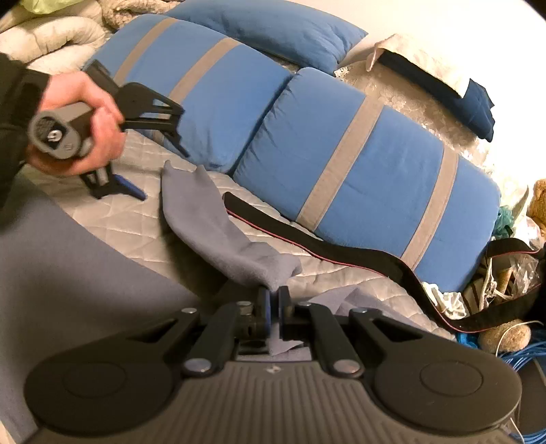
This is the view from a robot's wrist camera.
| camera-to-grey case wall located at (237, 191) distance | not in the image |
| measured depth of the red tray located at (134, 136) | red tray not visible |
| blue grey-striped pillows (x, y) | (358, 161) |
